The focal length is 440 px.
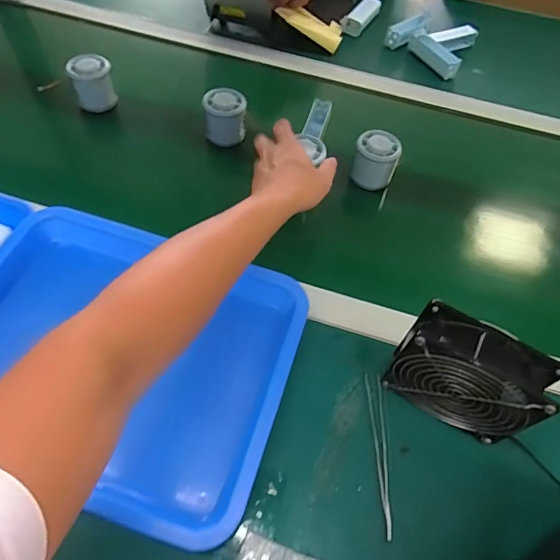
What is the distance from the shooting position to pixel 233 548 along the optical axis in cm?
36.6

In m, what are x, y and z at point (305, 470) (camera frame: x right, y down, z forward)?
(0.023, 0.175, 0.408)

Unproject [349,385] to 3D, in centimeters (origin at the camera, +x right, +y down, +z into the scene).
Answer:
(7.0, 10.7, 45.1)

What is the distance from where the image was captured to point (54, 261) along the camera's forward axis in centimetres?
51.2

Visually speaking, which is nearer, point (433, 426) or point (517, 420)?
point (517, 420)

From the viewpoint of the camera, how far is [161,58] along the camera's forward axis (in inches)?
33.27

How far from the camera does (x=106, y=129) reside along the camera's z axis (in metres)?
0.72

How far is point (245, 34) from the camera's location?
0.80 meters

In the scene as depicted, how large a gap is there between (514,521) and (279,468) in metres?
0.21

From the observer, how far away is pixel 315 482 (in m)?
0.40

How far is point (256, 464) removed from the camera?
37.7cm

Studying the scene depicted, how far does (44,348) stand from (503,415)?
35.4cm

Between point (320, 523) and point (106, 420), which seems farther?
point (320, 523)

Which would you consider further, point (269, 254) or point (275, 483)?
point (269, 254)

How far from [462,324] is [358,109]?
692mm

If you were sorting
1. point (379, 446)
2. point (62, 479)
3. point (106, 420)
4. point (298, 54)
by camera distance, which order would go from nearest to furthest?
point (62, 479)
point (106, 420)
point (379, 446)
point (298, 54)

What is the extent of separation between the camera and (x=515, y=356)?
0.36 m

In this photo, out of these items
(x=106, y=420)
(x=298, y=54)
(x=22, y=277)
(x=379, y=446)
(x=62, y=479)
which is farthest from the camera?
(x=298, y=54)

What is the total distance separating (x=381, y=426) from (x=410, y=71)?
24.65 inches

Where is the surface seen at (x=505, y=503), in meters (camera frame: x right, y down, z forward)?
(0.203, 0.202, 0.400)

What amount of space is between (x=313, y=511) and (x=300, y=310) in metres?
0.18

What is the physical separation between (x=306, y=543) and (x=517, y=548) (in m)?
0.18

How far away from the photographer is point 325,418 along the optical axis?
434 mm
